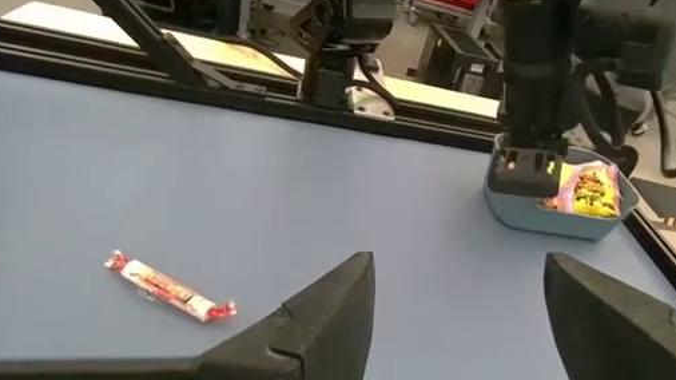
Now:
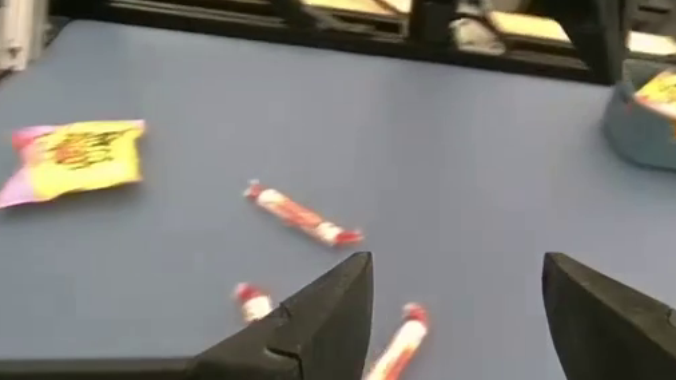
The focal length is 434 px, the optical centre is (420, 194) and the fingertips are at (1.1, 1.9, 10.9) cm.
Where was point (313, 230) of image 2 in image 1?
[182, 305]
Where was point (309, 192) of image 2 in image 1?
[180, 261]
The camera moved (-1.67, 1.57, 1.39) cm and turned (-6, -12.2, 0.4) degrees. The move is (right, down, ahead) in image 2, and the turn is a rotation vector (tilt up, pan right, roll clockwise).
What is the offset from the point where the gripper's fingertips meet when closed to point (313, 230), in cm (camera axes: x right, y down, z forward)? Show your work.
Same point in image 1: (182, 305)
Lens distortion: small
With the camera's turn undone = (182, 305) rotated by (6, 12.2, -0.4) degrees = (295, 251)
Shift in y = 251 − 230 = 21 px
Pixels from centre = 251 − 194 = 57 px
Depth = (focal length × move down − pixels from centre × move ahead) ÷ shift = (434 × 1.57 − 57 × 1.39) ÷ 21 = (681.38 − 79.23) ÷ 21 = 602.15 ÷ 21 = 28.7 cm
Right of the camera = (x − centre x) × depth ÷ focal length = (313 − 420) × 28.7 ÷ 434 = -7.1 cm
Down from the camera = (y − centre y) × depth ÷ focal length = (230 − 194) × 28.7 ÷ 434 = 2.4 cm
From the fingertips = (right, down, depth) − fingertips = (-7.1, 2.4, 28.7) − (1.1, 1.9, 10.9) = (-8.2, 0.5, 17.8) cm
Between the fingers? no
